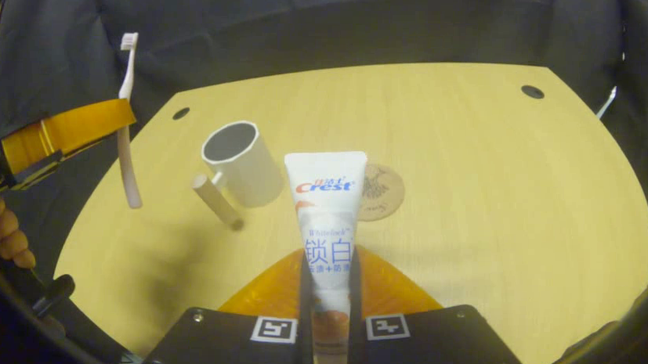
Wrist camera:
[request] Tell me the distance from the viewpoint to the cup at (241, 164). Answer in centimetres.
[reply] 21.9
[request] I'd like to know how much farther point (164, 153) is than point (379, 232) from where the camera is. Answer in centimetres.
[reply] 14.9
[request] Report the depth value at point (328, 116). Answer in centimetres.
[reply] 36.1
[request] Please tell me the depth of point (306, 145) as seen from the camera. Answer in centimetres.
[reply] 32.7
